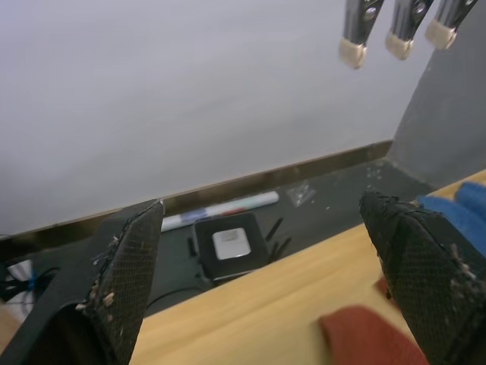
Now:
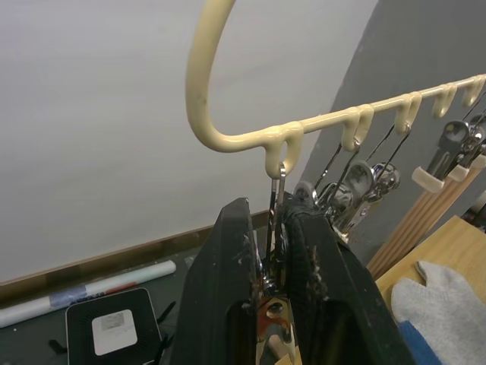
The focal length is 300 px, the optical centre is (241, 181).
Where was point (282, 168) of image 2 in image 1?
moved
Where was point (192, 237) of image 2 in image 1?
[292, 171]
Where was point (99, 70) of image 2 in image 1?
[215, 9]
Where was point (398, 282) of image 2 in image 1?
out of view
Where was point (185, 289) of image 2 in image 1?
on the gripper
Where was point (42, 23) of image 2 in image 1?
out of view
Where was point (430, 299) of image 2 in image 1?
out of view
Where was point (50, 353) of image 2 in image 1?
[185, 256]
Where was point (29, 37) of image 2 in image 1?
out of view
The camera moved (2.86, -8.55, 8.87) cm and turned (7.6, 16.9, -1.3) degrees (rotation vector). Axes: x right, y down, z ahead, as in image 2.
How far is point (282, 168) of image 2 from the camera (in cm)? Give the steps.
Same point in image 1: it moved, so can't triangulate
Estimated depth ≈ 9.1 cm
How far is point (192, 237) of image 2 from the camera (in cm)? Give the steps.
Same point in image 1: (292, 171)
Lens distortion: small
With the camera's turn undone = (292, 171) rotated by (-7.6, -16.9, 1.3) degrees = (202, 211)
Disparity in y = 211 - 237 = -26 px
Pixels from centre = 211 - 181 = 30 px
Depth = (focal length · move down - pixels from centre · move ahead) / disparity = (300 · (-8.55) - 30 · 8.87) / (-26) = (-2565 - 266.1) / (-26) = -2831.1 / (-26) = 108.9 cm
